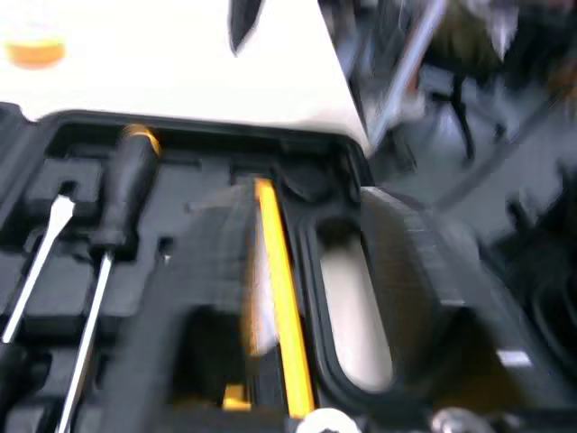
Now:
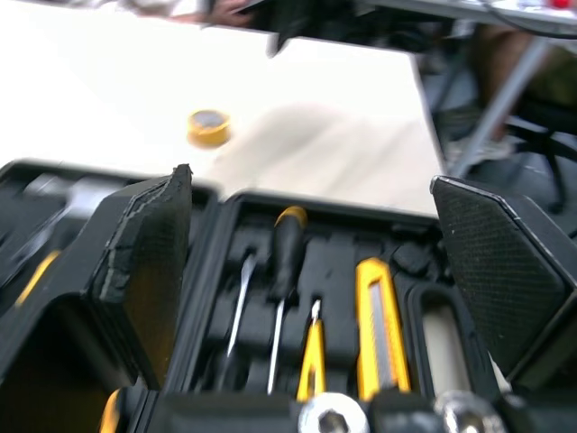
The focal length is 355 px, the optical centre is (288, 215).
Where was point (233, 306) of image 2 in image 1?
[25, 266]
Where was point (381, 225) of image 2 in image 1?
[265, 143]
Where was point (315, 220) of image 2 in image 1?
[176, 146]
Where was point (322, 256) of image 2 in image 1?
[181, 188]
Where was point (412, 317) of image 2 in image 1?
[305, 253]
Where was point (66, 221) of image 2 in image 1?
out of view
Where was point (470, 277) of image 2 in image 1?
on the gripper
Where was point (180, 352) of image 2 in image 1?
out of view
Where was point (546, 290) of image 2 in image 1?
on the gripper
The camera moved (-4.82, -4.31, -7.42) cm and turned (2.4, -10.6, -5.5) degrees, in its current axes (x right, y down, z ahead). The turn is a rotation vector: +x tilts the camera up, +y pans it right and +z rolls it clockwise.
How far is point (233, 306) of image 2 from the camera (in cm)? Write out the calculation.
Match in image 1: (25, 266)
Lens distortion: small
Without the rotation = (25, 266) rotated by (-2.4, 10.6, 5.5) degrees = (111, 255)
Disparity in x = 111 - 233 = -122 px
Pixels from centre = 111 - 288 = -177 px
Depth = (focal length * move right - pixels from centre * move ahead) / disparity = (355 * (-4.82) - (-177) * (-7.42)) / (-122) = (-1711.1 - 1313.34) / (-122) = -3024.44 / (-122) = 24.8 cm
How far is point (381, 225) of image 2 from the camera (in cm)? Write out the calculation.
Match in image 1: (265, 143)
Lens distortion: small
Without the rotation = (265, 143) rotated by (-2.4, 10.6, 5.5) degrees = (337, 159)
Disparity in y = 159 - 225 = -66 px
Pixels from centre = 159 - 215 = -56 px
Depth = (focal length * move down - pixels from centre * move ahead) / disparity = (355 * (-4.31) - (-56) * (-7.42)) / (-66) = (-1530.05 - 415.52) / (-66) = -1945.57 / (-66) = 29.5 cm
